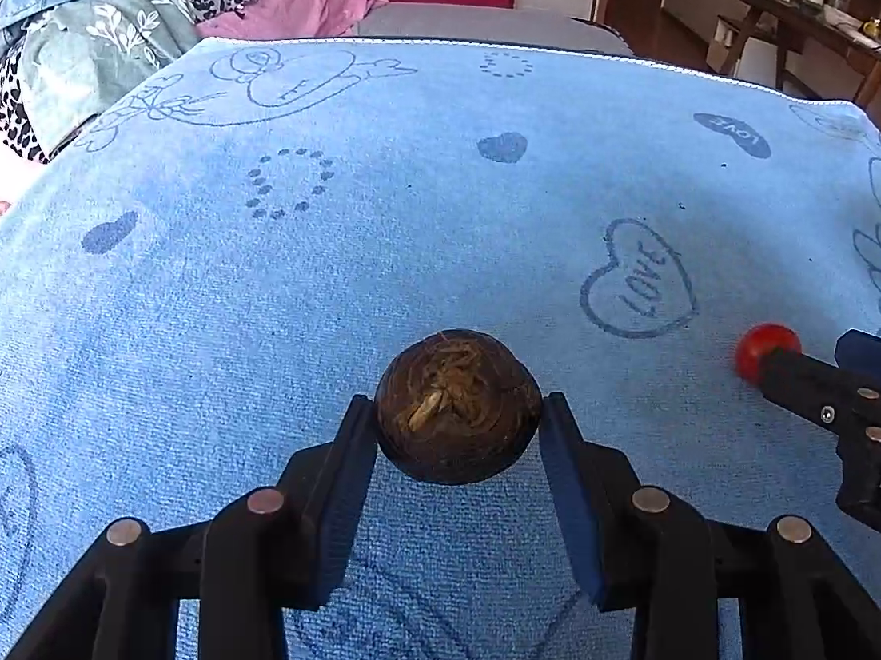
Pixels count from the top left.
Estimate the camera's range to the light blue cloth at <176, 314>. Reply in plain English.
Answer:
The light blue cloth at <176, 314> sits about 18.2cm away.
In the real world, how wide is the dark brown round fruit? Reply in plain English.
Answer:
I'd put it at 3.9cm.
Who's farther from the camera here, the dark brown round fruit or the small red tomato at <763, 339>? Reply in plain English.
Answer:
Probably the small red tomato.
